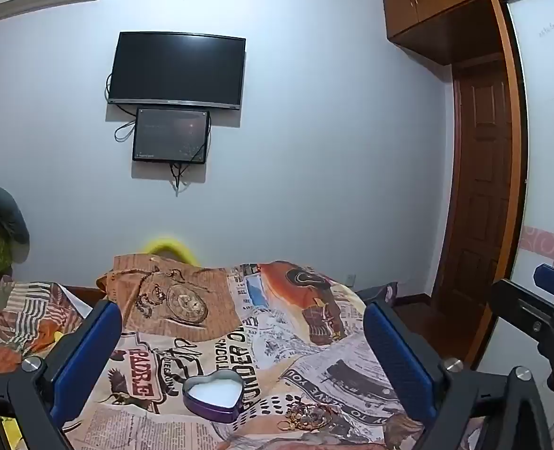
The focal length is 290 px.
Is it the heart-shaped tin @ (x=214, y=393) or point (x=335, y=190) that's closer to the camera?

the heart-shaped tin @ (x=214, y=393)

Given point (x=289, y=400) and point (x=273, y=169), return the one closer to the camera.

point (x=289, y=400)

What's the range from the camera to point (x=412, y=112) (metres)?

1.92 m

